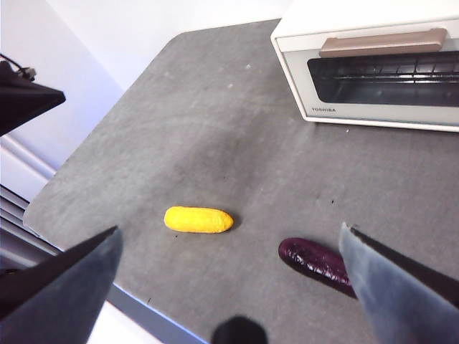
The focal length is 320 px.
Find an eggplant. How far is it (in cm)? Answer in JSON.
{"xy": [306, 256], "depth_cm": 41.7}
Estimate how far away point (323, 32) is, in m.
0.41
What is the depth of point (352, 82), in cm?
46.1
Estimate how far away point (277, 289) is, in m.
0.08
